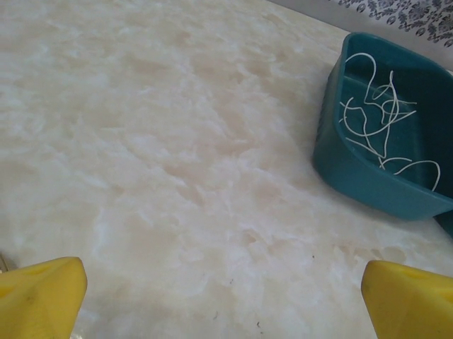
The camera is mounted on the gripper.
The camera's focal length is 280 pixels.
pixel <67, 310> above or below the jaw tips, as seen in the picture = Below
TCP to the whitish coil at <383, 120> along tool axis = 0.309 m
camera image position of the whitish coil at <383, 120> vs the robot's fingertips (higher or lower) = Higher
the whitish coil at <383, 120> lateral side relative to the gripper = Right
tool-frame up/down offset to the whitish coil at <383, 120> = 0.032 m down
